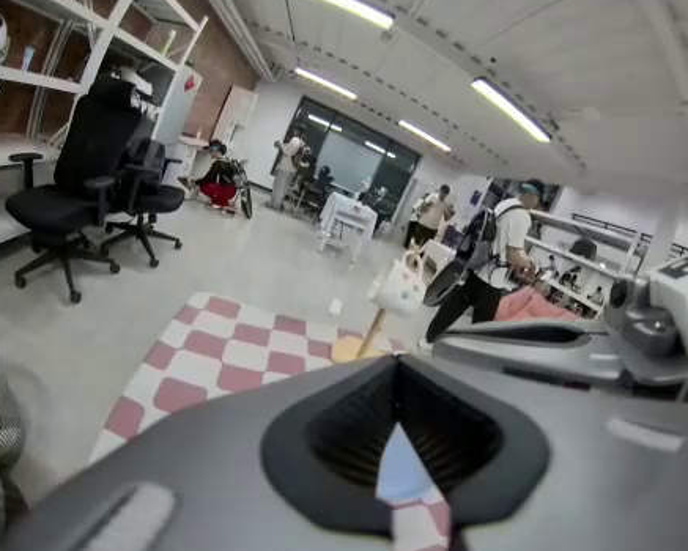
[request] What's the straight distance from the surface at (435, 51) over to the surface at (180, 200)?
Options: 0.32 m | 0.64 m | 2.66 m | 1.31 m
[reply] 2.66 m
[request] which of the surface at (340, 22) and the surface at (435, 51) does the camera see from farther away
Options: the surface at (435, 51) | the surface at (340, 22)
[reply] the surface at (340, 22)
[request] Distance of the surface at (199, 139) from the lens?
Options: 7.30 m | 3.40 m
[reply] 3.40 m
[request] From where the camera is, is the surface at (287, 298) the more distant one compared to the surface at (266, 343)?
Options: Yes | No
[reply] Yes
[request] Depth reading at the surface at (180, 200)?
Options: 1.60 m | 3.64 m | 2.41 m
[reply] 1.60 m
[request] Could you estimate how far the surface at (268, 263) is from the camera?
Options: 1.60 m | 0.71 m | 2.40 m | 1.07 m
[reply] 2.40 m
